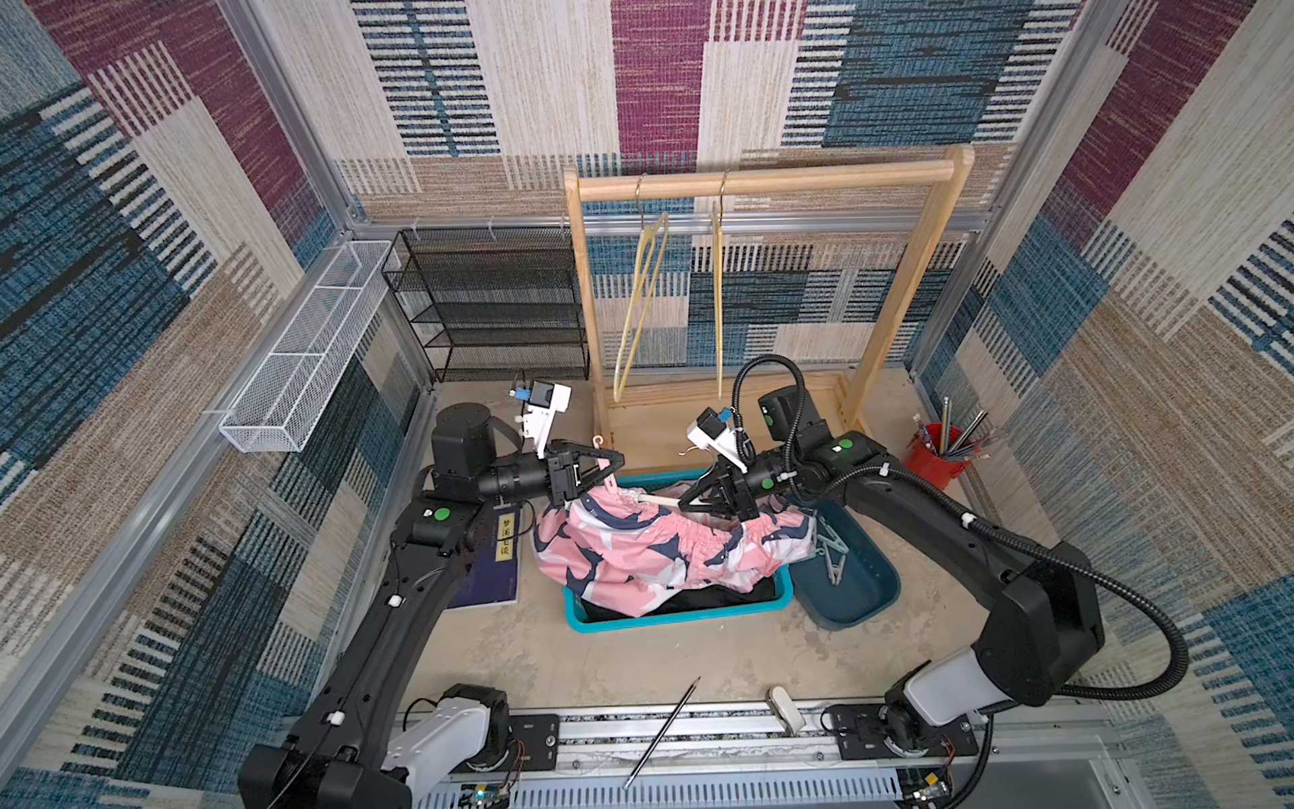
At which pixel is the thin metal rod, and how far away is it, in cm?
(687, 697), 79.0 cm
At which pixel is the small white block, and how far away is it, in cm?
(786, 712), 75.4 cm
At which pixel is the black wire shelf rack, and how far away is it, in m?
(485, 304), 1.116 m
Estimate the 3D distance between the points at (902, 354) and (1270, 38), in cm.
75.7
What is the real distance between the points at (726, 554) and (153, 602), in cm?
68.5
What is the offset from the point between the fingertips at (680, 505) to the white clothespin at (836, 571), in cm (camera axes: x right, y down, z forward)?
28.3, 14.5, 17.4
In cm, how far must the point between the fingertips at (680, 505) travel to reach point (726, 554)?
9.5
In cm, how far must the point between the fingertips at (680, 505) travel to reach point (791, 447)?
18.5
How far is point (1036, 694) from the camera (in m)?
0.445
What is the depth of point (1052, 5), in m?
0.729
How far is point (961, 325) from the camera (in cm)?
109.8
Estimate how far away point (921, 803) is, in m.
0.708
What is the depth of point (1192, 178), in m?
0.619
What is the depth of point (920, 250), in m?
0.769
